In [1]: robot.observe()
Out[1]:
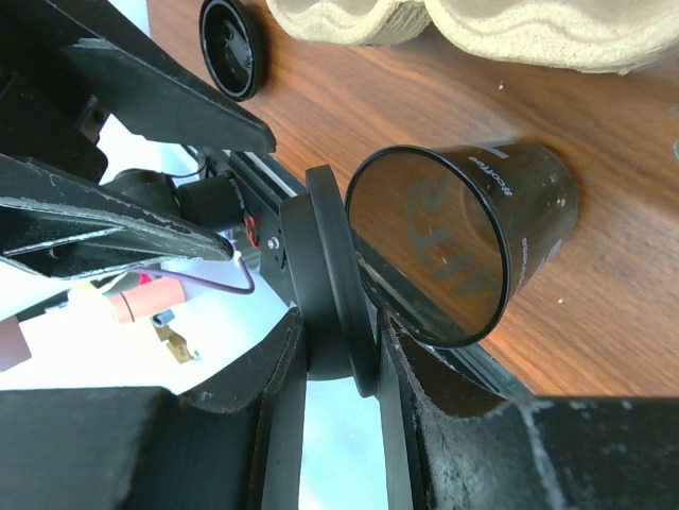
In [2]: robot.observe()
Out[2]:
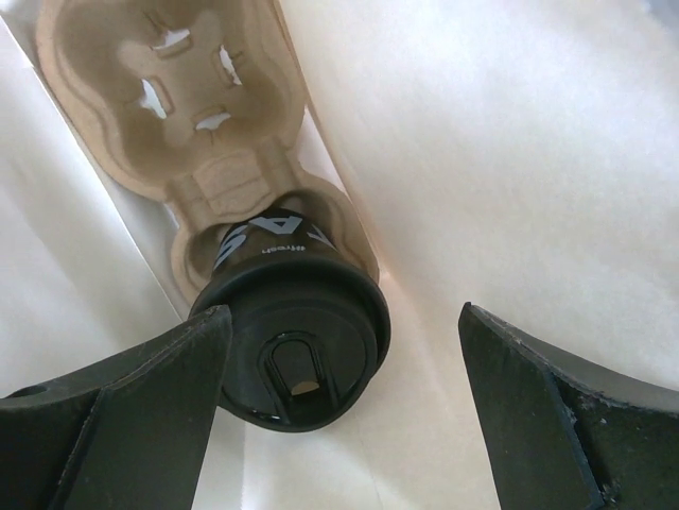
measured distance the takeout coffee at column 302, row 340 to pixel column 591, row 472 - 119 millimeters
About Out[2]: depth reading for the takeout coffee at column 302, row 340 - 173 millimeters
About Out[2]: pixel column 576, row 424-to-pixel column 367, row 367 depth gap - 117 millimeters
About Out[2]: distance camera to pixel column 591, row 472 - 69 millimeters
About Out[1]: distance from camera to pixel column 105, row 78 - 154 millimeters
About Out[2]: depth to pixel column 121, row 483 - 78 millimeters
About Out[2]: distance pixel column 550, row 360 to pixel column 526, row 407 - 12 millimeters
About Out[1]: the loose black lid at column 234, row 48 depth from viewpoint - 388 millimeters
